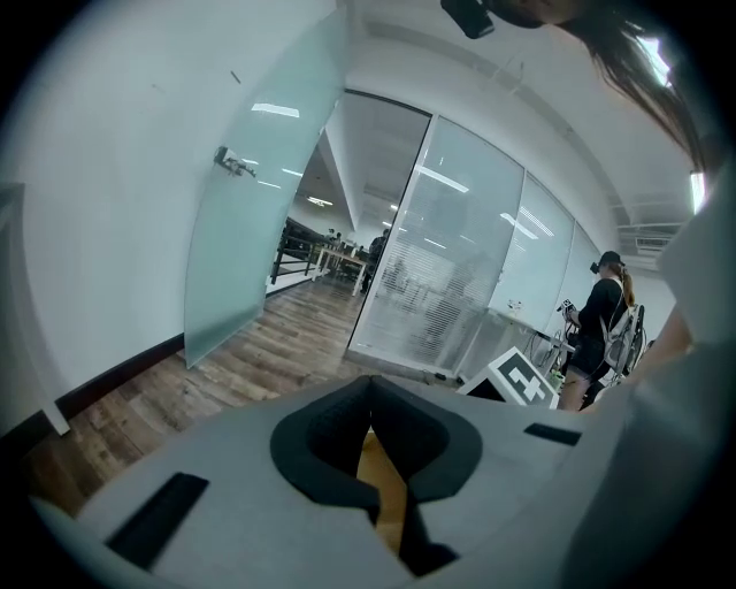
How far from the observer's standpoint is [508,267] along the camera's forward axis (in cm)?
164.8

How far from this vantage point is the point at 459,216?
5.053 ft

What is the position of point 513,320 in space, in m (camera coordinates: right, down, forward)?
(1.301, 0.231, 1.329)

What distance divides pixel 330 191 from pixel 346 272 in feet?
6.51

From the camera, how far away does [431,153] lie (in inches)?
55.38

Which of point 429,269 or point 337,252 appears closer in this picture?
point 429,269

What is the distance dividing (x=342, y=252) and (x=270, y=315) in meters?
2.49

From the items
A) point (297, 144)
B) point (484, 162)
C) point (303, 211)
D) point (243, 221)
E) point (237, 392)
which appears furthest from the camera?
point (303, 211)

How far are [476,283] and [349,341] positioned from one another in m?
1.47

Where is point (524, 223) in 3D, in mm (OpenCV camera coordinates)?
(1804, -840, 1568)

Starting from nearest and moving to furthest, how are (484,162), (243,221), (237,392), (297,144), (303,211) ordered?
(237,392)
(243,221)
(297,144)
(484,162)
(303,211)

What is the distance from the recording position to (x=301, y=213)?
12.062 ft

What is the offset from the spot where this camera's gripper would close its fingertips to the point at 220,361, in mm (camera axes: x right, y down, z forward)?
(-959, 368, 747)

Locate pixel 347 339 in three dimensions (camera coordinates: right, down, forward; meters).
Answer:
(-0.262, 0.506, 1.917)

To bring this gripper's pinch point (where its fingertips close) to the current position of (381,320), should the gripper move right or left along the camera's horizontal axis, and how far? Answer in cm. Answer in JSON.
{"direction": "right", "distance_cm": 9.0}

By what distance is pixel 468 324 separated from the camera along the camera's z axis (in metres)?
1.76

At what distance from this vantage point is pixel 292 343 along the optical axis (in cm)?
143.1

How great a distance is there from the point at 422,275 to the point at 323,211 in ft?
10.24

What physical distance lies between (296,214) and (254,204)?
3.19 m

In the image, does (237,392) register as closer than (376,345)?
Yes

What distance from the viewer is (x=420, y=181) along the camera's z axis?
1.46 m

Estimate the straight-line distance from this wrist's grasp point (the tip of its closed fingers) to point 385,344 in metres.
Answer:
1.71

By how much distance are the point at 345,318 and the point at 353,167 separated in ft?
9.65

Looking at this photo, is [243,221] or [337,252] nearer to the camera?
[243,221]

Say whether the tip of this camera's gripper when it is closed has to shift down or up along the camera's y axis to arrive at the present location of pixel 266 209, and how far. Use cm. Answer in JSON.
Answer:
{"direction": "up", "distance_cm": 68.6}

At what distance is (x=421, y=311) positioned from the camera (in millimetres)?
1701

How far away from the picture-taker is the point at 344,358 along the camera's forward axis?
1.52 metres
